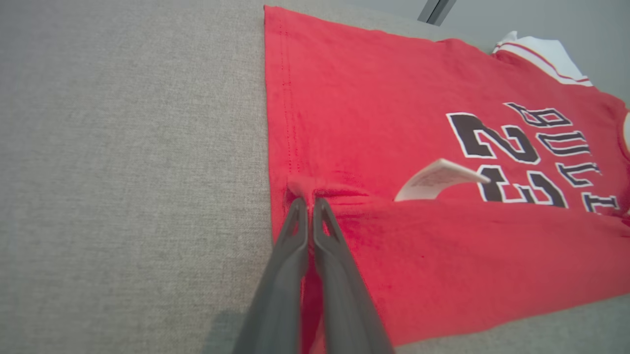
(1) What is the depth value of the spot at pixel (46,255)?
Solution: 0.098 m
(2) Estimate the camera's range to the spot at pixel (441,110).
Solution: 0.194 m
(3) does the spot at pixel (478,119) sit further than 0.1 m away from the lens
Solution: Yes
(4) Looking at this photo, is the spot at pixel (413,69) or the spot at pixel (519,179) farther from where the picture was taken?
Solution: The spot at pixel (413,69)
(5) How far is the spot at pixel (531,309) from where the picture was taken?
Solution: 0.130 m
